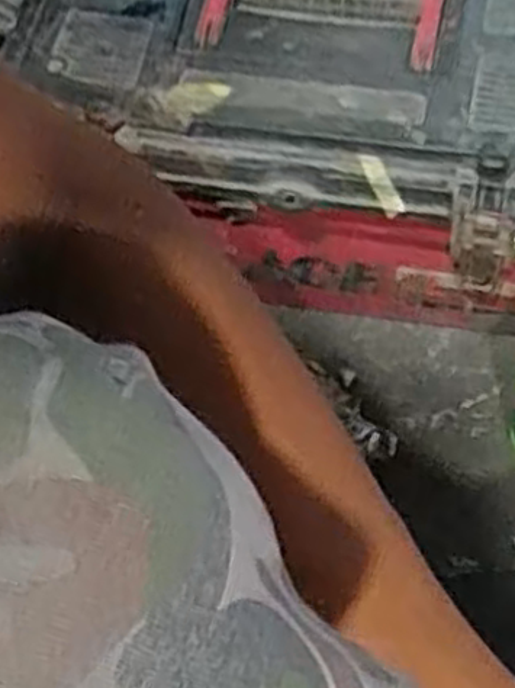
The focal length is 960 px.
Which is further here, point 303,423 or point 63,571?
point 303,423

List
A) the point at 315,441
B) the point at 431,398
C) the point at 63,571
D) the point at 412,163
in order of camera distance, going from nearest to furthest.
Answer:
1. the point at 63,571
2. the point at 315,441
3. the point at 412,163
4. the point at 431,398

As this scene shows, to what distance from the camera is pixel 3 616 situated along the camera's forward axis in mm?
151

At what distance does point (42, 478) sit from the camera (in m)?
0.16

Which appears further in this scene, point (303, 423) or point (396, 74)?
point (396, 74)

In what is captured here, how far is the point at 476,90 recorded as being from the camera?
24.15 inches

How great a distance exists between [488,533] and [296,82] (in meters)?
0.33

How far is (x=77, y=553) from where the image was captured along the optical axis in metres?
0.16

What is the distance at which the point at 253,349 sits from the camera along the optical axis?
32.5 centimetres

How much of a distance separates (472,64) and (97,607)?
534 mm

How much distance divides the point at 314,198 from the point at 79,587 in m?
0.50

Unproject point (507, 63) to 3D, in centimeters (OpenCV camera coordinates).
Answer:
(15.7, -17.5, 62.0)

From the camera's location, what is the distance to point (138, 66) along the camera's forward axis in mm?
661

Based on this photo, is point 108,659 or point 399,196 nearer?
point 108,659

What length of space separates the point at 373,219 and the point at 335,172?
0.141 ft

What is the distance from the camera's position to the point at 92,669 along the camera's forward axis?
0.16m

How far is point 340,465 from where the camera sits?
1.046 feet

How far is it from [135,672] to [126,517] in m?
0.03

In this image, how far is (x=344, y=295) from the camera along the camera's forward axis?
76.2 cm

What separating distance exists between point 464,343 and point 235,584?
0.60 m

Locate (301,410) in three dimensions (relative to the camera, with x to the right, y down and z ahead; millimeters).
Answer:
(15, 22, 323)

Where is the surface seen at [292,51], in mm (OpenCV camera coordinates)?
(24, -186, 654)

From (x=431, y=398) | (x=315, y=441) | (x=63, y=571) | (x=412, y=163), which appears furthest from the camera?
(x=431, y=398)
